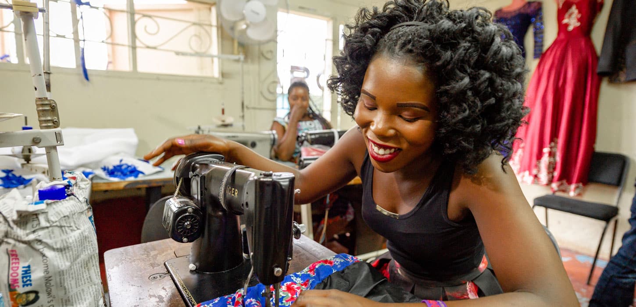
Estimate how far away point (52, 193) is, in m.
0.512
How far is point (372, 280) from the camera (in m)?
0.744
